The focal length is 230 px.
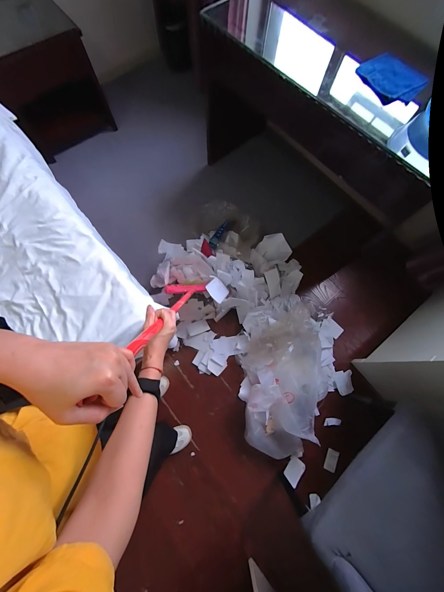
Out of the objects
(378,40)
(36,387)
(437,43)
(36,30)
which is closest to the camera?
(36,387)

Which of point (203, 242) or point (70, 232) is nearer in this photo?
point (70, 232)

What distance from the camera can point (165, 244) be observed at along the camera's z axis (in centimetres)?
133.0

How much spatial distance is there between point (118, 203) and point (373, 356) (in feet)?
7.214

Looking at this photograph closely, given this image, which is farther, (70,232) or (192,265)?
(192,265)

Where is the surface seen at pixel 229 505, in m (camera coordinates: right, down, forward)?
(0.036, 0.956, 1.049)

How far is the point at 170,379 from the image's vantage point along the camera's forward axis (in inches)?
48.25

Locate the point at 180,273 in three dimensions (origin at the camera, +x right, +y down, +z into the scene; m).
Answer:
(-0.233, -0.126, 1.294)

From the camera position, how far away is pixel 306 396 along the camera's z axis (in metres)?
1.075

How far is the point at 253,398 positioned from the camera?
109.3cm

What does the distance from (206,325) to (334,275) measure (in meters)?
0.856

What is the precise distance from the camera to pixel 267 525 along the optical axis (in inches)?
41.60

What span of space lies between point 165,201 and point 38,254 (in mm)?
1282

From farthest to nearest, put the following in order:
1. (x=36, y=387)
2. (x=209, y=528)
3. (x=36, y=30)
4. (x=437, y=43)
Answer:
(x=36, y=30) > (x=209, y=528) > (x=437, y=43) > (x=36, y=387)

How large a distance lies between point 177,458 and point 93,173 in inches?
84.60

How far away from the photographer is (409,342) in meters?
1.030

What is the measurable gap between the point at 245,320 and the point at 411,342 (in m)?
0.756

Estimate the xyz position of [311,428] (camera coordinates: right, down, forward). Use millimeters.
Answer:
(429, 634, 1103)

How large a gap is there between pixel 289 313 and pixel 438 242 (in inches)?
37.29

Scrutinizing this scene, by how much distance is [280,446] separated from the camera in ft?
3.613

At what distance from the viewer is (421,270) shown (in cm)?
139.5

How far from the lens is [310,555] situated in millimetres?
949
